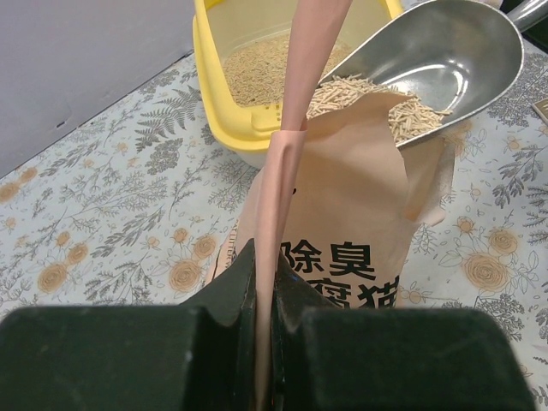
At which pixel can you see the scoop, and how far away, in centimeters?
(437,65), 22.2 centimeters

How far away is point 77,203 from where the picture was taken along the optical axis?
1.604ft

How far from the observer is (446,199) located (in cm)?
39.0

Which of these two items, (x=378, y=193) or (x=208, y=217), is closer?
(x=378, y=193)

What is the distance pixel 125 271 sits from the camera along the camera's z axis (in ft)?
1.36

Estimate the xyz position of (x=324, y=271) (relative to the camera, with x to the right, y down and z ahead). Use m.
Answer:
(0.028, 0.031, 0.165)

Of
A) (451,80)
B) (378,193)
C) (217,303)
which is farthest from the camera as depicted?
(451,80)

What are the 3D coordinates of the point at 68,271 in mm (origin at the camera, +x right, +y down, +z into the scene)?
(-258, 81, 430)

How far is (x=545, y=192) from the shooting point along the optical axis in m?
0.37

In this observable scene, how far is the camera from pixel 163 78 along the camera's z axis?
0.61 metres

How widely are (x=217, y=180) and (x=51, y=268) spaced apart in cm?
24.7

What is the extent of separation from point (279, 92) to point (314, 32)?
40.8 centimetres

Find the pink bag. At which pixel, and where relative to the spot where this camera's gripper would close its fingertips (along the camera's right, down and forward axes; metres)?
(342, 231), offset (0.036, -0.008, 0.003)

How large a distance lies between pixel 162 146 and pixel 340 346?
52.4cm

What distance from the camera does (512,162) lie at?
0.40 metres

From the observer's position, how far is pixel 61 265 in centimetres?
43.7

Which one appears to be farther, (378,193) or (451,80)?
(451,80)

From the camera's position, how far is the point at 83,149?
1.799 feet

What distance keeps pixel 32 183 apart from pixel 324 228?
550 millimetres
